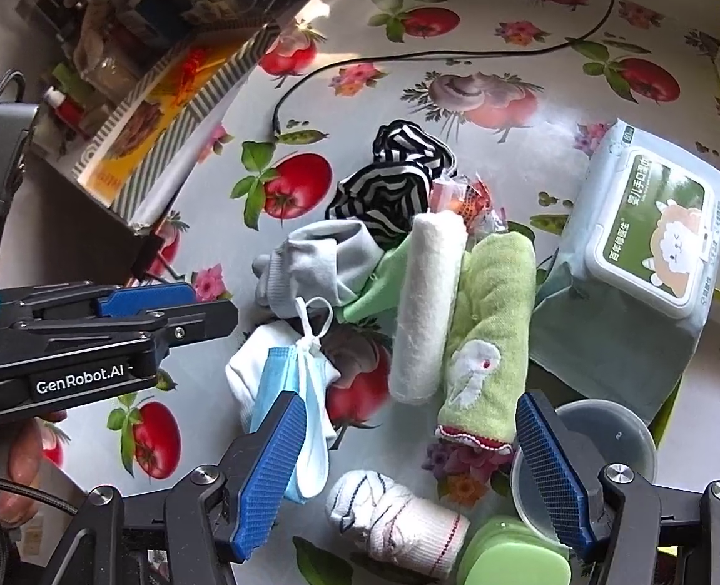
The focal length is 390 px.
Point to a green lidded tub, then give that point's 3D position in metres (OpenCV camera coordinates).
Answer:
(514, 579), at (0.064, 0.128, 0.126)

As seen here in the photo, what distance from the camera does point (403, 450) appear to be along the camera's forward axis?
22.1 cm

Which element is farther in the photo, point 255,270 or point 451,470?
point 255,270

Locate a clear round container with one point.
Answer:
(623, 430)

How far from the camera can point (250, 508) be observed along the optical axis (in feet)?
0.247

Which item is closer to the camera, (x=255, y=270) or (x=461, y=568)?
(x=461, y=568)

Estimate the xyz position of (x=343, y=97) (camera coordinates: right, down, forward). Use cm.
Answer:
(-2.0, -19.1, 34.3)

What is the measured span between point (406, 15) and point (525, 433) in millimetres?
456

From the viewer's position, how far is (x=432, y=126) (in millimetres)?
297

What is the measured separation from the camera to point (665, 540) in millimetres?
53

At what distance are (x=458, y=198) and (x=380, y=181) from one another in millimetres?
57

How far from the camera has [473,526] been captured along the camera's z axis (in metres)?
0.191

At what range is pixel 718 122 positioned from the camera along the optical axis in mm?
213

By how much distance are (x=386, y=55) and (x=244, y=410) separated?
360mm

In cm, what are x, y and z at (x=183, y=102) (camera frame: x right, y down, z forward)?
(-25.7, -26.5, 45.7)

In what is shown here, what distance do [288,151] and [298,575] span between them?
34.9 cm

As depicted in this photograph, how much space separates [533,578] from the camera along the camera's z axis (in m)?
0.123

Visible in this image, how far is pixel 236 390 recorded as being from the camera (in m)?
0.227

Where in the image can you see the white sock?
[246,366]

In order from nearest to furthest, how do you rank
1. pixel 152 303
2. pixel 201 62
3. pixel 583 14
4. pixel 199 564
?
pixel 199 564
pixel 152 303
pixel 583 14
pixel 201 62

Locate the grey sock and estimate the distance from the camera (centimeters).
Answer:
(315,259), 23.3 centimeters
